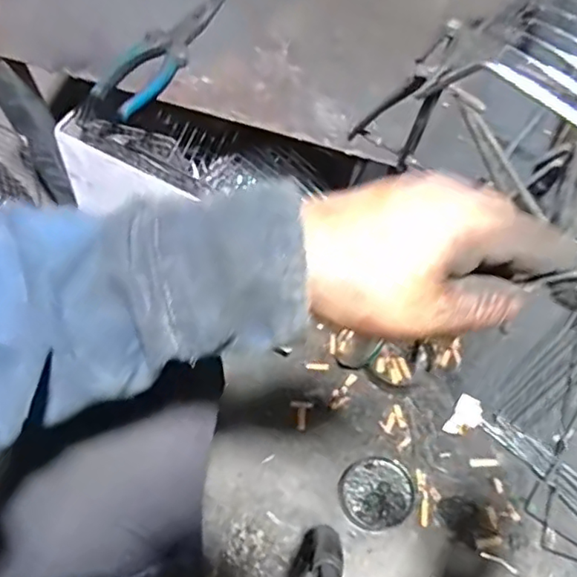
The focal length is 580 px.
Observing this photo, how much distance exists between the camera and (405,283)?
0.771 ft

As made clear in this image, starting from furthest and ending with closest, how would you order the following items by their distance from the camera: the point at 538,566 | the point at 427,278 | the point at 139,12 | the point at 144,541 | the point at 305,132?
the point at 538,566, the point at 139,12, the point at 305,132, the point at 144,541, the point at 427,278

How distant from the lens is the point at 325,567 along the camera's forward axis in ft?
1.653

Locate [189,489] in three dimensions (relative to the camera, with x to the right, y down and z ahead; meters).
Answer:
(-0.075, 0.153, 0.433)

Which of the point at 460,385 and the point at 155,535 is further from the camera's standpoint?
the point at 460,385

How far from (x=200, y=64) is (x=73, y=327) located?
45.0 cm

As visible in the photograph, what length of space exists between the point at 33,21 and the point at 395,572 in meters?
0.791

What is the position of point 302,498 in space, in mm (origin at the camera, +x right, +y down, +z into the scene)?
(20, 296, 806)

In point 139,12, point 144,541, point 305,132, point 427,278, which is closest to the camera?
point 427,278

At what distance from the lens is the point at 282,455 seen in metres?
0.825

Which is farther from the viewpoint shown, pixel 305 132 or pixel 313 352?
pixel 313 352

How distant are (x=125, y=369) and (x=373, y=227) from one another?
4.82 inches

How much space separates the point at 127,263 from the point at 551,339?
80.3 centimetres

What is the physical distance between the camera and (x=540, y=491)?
0.811 metres

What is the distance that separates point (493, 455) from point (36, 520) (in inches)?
25.65

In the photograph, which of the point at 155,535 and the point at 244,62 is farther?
the point at 244,62

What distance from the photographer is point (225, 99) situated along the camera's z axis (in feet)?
1.954

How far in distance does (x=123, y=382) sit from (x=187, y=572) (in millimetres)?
233

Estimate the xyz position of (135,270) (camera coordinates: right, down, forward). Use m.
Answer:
(-0.061, -0.007, 0.229)

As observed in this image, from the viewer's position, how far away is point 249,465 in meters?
0.816

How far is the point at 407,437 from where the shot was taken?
830mm

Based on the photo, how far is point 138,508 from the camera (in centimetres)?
40.0

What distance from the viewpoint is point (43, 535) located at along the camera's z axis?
1.213 ft
